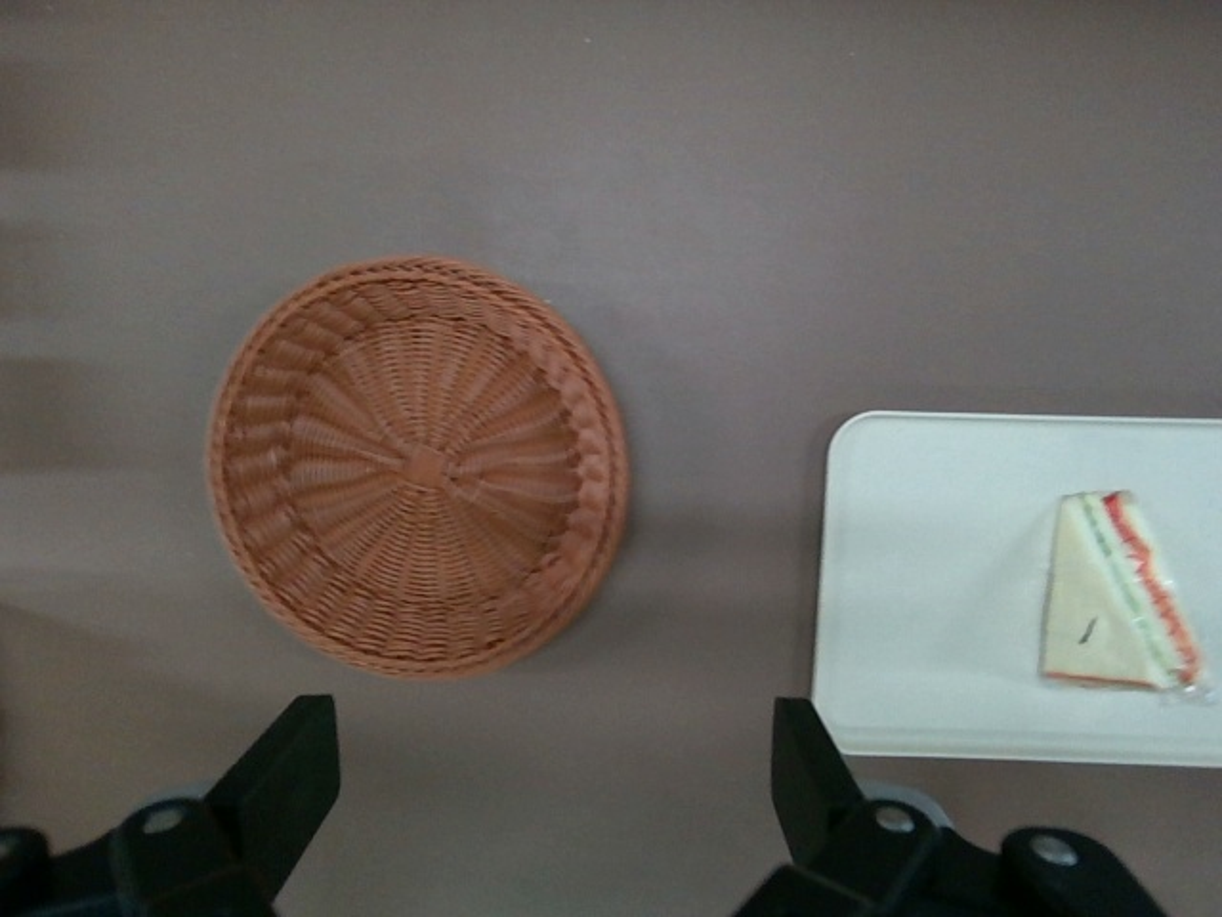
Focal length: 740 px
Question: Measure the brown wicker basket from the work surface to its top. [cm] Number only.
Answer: 6.1

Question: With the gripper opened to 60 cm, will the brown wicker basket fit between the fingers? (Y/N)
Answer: Y.

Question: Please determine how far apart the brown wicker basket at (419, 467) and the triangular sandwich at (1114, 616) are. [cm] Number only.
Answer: 52.5

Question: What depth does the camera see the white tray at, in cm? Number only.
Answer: 55.2

